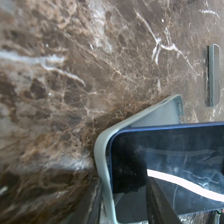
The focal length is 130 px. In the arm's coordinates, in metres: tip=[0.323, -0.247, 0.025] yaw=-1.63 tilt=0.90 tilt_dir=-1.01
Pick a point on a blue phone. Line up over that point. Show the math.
Blue phone: at (191, 147)
Where the gripper would land: (120, 185)
Offset right in the picture ≈ 0.044 m
Offset up in the picture ≈ 0.023 m
Picture right, in the arm's axes = (cos(yaw), sin(yaw)) = (cos(-1.63), sin(-1.63)) = (-0.059, -0.998)
Picture up, in the arm's axes = (-sin(yaw), cos(yaw)) = (0.998, -0.059)
Move = offset right × picture right + offset up × picture up = 0.044 × (-0.059, -0.998) + 0.023 × (0.998, -0.059) = (0.020, -0.045) m
Goal = tip + move = (0.323, -0.247) + (0.020, -0.045) = (0.343, -0.292) m
Length of the move = √(0.020² + (-0.045)²) = 0.049 m
Lined up already (within 0.02 m)? 0.049 ≥ 0.02, so no
